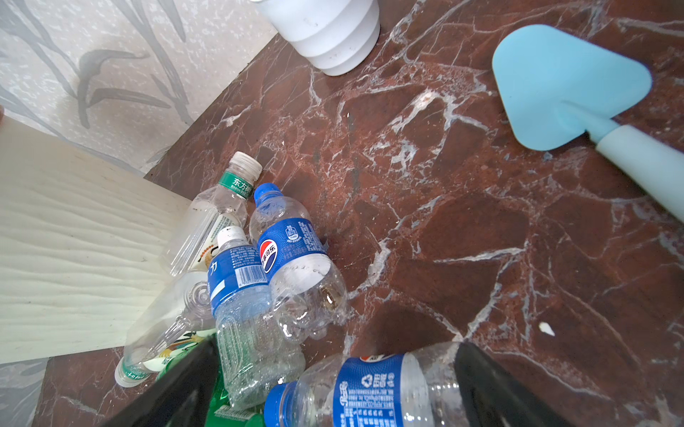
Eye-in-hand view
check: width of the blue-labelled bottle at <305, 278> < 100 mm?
yes
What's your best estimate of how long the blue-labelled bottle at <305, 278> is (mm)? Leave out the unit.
153
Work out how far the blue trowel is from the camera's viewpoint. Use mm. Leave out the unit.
169
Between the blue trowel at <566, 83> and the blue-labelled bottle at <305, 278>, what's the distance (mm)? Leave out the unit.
228
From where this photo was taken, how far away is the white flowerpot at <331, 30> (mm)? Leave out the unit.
249
